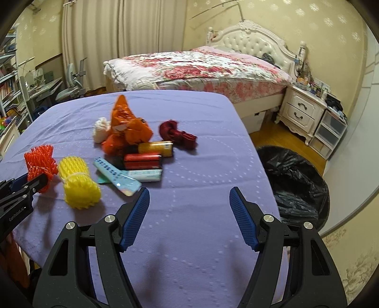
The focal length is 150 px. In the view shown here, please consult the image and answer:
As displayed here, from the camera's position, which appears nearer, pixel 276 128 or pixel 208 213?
pixel 208 213

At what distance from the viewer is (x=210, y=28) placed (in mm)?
2091

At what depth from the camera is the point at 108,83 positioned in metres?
1.67

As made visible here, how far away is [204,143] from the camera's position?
249 mm

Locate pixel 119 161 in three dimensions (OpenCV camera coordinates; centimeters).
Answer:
(-9.9, 1.2, 18.7)

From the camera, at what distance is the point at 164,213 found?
0.16 m

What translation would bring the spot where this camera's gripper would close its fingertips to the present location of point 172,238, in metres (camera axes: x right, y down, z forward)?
(-0.020, 0.054, 0.006)

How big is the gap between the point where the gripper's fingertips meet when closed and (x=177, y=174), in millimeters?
73

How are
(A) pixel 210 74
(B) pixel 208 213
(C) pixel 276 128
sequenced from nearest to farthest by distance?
(B) pixel 208 213 → (A) pixel 210 74 → (C) pixel 276 128

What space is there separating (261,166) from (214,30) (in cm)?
309.3

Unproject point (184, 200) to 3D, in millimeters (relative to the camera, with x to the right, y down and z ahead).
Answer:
(-7, 58, 170)

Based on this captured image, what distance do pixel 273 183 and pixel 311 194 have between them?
0.13 metres

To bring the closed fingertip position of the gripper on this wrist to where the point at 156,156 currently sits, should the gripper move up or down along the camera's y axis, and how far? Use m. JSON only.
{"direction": "up", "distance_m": 0.031}

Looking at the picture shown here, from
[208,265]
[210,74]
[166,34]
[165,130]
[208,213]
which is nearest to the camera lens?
[208,265]

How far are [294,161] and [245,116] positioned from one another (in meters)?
0.91

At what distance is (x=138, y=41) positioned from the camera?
6.728 ft

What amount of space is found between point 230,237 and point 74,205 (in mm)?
190

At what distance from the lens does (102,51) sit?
1782 mm

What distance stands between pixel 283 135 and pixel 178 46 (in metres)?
2.75

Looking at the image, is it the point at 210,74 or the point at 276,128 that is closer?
the point at 210,74

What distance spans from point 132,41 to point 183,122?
282.6cm

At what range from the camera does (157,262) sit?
4.46 inches

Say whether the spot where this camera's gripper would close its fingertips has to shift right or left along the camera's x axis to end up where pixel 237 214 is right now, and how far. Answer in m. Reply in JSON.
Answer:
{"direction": "right", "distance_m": 0.031}

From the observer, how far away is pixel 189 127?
28.5 cm

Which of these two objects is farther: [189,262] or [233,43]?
[233,43]

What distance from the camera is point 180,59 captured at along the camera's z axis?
0.99 metres

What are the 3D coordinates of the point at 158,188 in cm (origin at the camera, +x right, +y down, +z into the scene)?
(-4.0, 4.6, 18.1)
